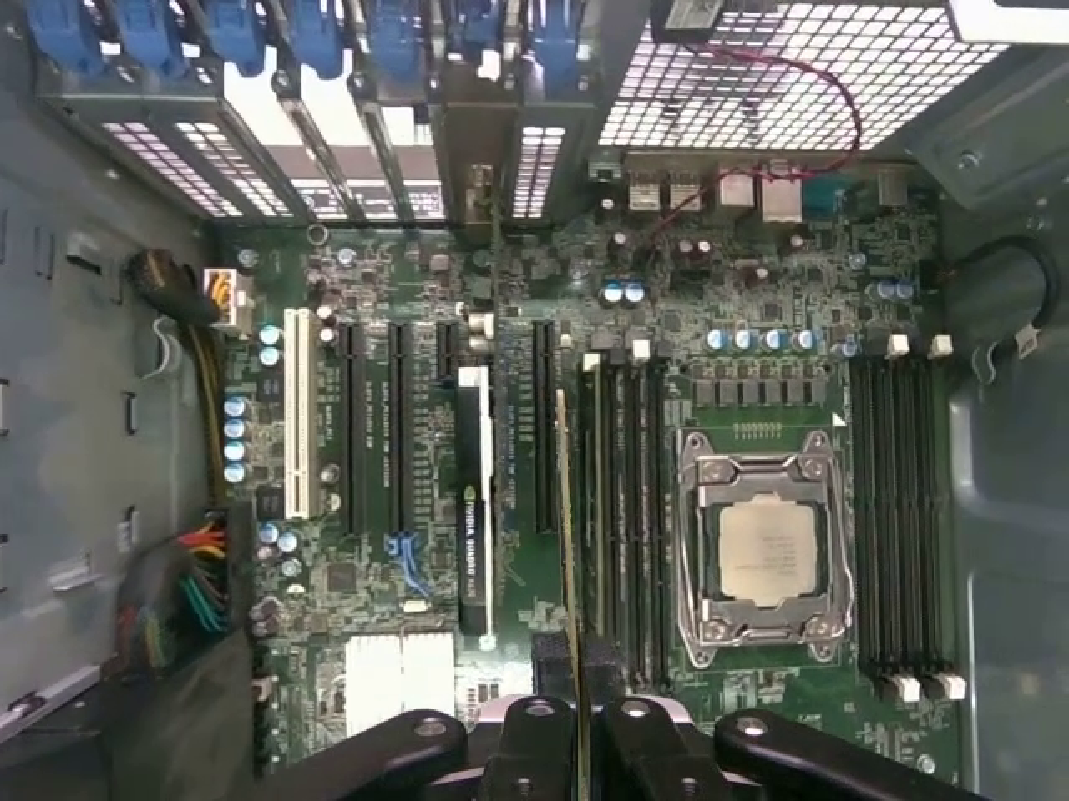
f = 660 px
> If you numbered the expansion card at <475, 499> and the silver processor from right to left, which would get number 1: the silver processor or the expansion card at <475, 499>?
The silver processor
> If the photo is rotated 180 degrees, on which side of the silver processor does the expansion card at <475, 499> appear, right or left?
Right
